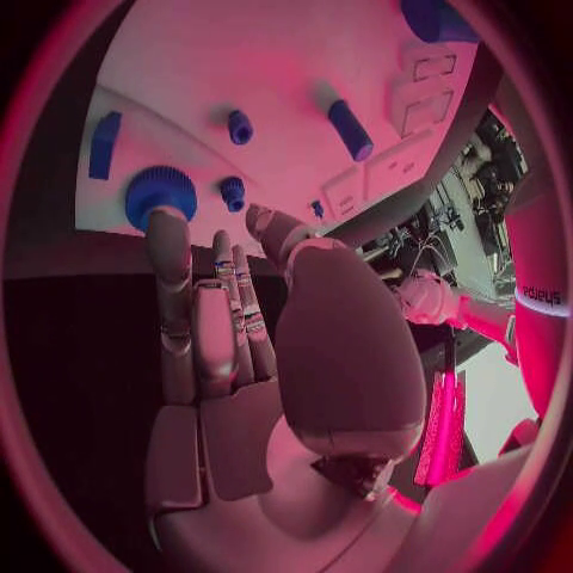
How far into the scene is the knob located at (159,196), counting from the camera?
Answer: Depth: 9.3 centimeters.
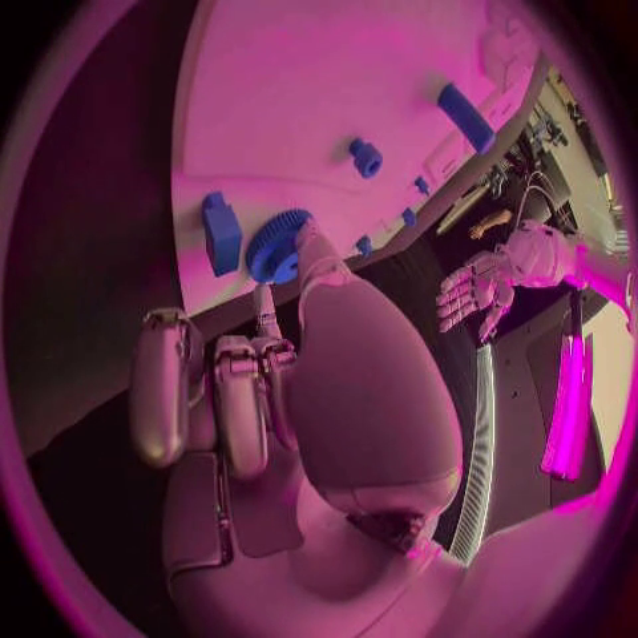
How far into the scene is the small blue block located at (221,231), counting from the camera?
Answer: Depth: 6.1 centimeters.
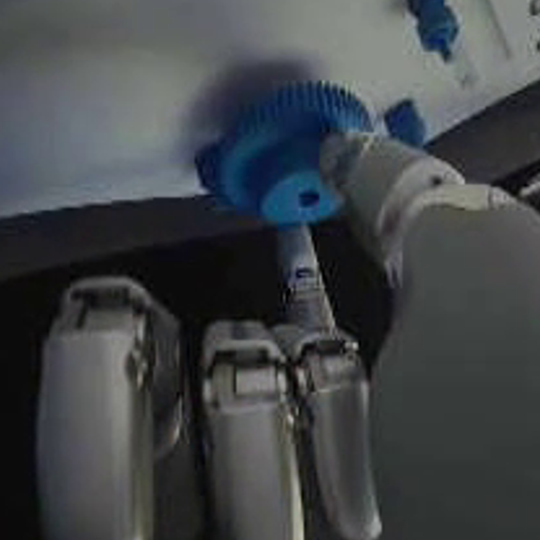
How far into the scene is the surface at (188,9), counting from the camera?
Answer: Depth: 8.6 centimeters.
